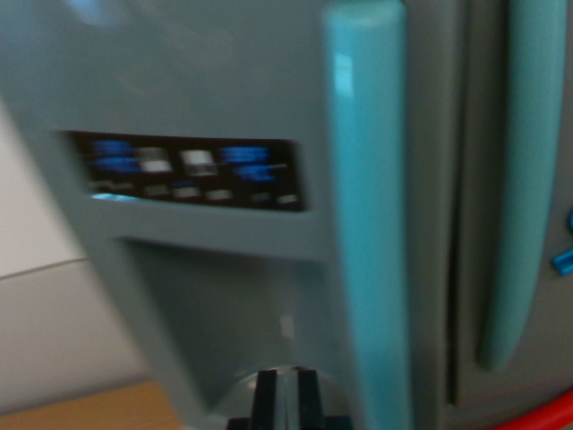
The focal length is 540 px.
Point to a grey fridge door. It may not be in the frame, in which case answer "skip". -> (x=196, y=81)
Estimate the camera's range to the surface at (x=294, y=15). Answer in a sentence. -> It's 13 centimetres away.
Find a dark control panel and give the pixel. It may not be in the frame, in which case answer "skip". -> (x=187, y=169)
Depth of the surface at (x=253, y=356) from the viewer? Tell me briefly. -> Around 31 centimetres.
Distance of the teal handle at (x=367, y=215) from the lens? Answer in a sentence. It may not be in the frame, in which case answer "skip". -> It's about 15 centimetres away.
